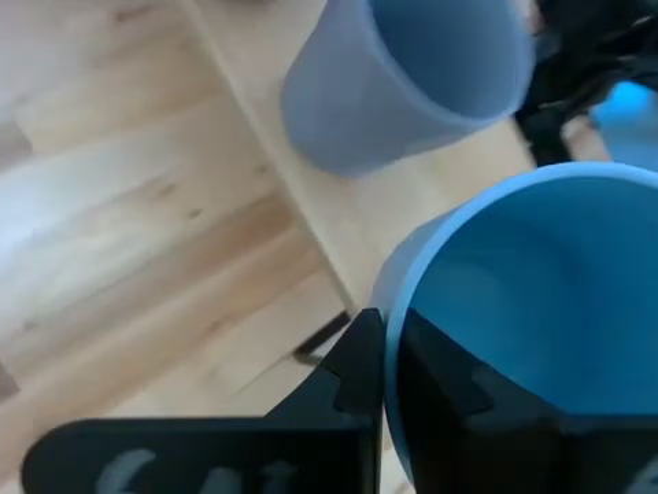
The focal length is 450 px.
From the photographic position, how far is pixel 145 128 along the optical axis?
0.351m

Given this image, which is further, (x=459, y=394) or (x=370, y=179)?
(x=370, y=179)

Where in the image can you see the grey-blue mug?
(395,69)

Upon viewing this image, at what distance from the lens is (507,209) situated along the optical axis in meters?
0.128

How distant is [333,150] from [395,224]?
2.73 inches

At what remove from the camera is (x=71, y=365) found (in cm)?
30.4

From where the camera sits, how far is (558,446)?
0.036 m

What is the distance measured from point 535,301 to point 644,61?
418mm

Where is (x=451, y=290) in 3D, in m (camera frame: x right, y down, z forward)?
(0.043, 0.015, 0.152)

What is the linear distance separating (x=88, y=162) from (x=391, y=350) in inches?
12.41

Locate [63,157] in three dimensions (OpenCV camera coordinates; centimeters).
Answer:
(-18.9, -6.4, 32.1)

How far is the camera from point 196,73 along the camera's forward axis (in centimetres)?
37.7

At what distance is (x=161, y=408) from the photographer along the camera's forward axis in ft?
1.066

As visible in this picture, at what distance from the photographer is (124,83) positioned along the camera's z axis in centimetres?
34.8

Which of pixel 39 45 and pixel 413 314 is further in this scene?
pixel 39 45

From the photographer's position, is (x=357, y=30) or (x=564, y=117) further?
(x=564, y=117)

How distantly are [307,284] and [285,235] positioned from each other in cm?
4.8

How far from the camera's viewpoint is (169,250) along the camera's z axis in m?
0.345
